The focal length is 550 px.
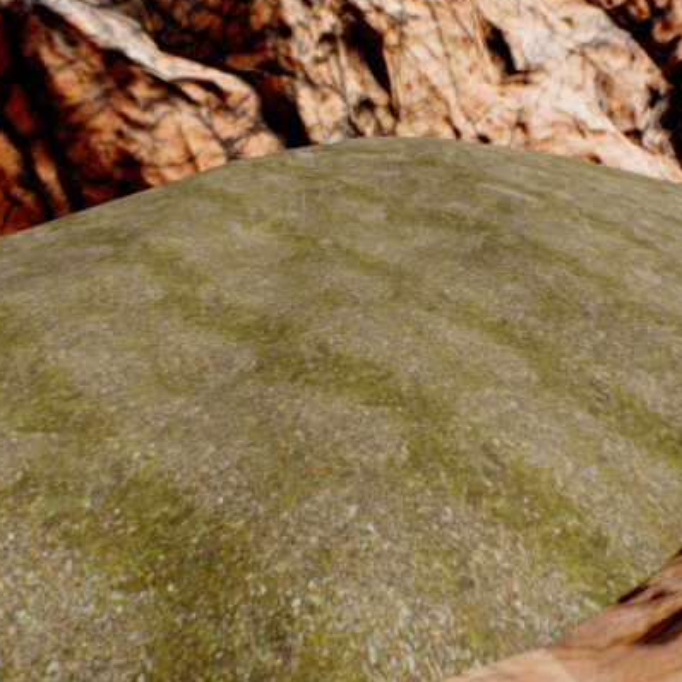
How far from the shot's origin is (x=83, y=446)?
7147 millimetres

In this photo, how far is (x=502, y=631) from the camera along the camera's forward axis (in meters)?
4.70

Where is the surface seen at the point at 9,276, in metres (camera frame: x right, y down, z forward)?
(-6.93, -1.42, 12.66)

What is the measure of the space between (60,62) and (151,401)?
17755mm

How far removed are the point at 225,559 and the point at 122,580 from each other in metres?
0.94

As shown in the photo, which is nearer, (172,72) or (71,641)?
(71,641)

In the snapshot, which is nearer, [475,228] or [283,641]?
[283,641]

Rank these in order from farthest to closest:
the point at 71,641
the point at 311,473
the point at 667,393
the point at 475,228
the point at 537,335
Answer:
the point at 475,228 → the point at 537,335 → the point at 667,393 → the point at 311,473 → the point at 71,641

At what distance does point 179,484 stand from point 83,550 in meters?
1.01

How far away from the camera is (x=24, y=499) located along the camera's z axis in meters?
6.35

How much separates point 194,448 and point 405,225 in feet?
28.3

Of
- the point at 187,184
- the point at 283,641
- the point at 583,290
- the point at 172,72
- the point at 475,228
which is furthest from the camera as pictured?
the point at 172,72

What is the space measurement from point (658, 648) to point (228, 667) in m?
3.08

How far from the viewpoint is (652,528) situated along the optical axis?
604cm

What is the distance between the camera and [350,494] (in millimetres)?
5673

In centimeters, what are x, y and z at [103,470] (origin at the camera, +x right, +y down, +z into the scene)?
(-261, 143, 672)

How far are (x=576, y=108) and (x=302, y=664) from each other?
2967 centimetres

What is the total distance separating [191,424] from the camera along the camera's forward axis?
24.2 feet

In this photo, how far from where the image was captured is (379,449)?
6351 millimetres

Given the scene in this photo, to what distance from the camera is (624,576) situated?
5.34m

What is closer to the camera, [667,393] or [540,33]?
[667,393]

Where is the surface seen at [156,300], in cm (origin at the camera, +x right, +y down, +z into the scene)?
(-328, -77, 1053)

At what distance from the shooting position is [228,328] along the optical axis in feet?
31.9
